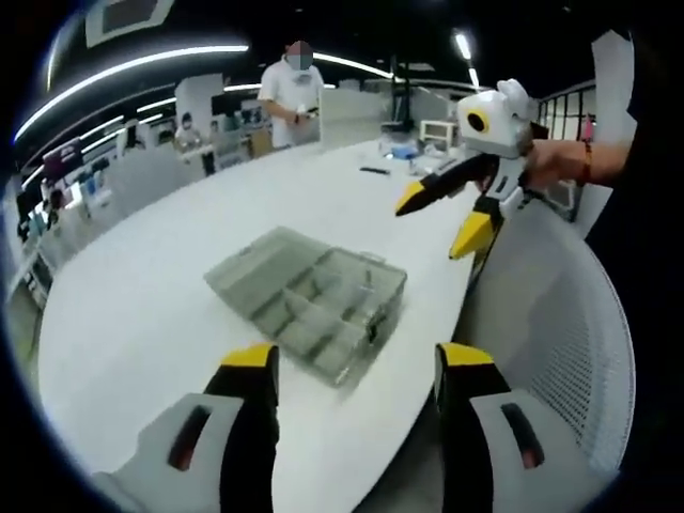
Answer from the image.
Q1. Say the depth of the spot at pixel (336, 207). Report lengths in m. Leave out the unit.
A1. 0.551

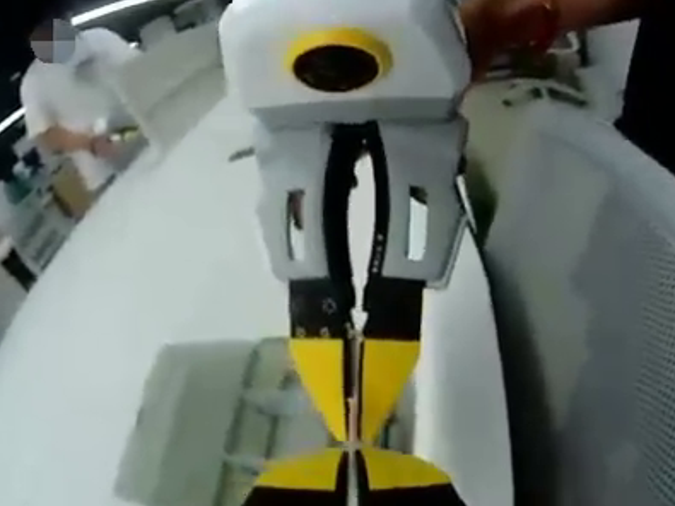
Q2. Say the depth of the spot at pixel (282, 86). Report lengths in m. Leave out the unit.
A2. 0.096

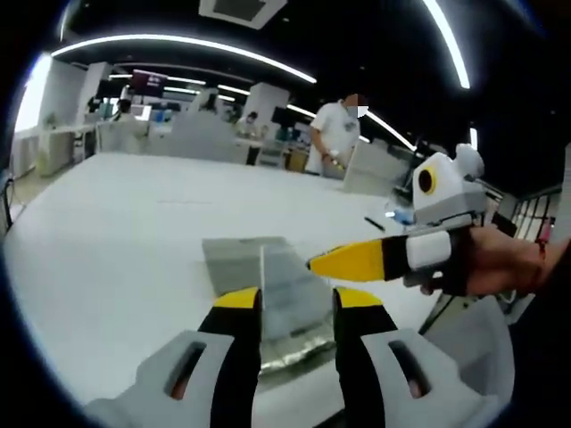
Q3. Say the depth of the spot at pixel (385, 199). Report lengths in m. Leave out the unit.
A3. 1.529

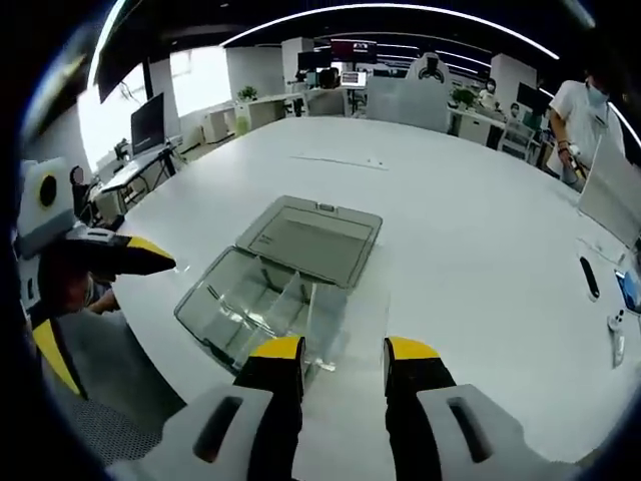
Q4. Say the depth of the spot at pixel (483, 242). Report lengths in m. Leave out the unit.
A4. 0.302

